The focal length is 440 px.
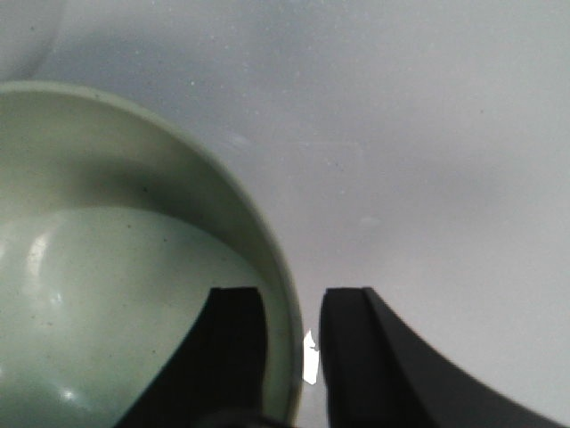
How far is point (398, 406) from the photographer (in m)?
0.075

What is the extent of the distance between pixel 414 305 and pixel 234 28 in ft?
0.409

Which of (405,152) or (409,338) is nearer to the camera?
(409,338)

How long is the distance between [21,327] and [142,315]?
3.9 cm

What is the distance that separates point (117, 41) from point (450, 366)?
158 millimetres

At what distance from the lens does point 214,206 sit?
15.2 cm

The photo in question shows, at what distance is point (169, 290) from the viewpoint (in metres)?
0.155

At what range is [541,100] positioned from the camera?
6.25 inches

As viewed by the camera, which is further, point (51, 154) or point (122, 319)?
point (122, 319)

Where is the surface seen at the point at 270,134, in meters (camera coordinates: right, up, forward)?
(-0.005, 0.026, 0.166)

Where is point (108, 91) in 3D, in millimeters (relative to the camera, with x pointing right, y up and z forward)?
(-67, 43, 170)

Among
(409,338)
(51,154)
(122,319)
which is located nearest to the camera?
(409,338)

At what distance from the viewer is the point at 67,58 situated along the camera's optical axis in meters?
0.170

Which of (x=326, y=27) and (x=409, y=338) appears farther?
(x=326, y=27)

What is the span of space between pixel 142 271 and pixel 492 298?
0.129m

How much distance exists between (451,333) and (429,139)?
7.4 cm

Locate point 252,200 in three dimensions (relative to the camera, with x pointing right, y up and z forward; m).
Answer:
(-0.011, 0.001, 0.167)

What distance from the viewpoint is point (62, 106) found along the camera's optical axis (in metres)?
0.125

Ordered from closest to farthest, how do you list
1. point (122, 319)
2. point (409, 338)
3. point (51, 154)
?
point (409, 338), point (51, 154), point (122, 319)

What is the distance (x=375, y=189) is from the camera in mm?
166

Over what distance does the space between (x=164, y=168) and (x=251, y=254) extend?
43mm

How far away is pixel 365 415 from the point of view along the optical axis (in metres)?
0.073

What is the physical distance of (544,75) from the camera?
15.8 centimetres
